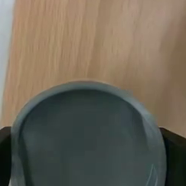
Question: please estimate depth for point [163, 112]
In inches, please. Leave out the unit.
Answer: 7.4

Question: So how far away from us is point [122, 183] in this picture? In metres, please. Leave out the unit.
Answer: 0.103

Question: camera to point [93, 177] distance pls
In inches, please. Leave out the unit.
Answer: 4.1

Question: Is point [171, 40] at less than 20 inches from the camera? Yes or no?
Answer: Yes

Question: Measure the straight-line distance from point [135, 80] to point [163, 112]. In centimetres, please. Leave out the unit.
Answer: 3.2

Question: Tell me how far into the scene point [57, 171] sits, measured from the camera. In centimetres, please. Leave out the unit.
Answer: 10.3

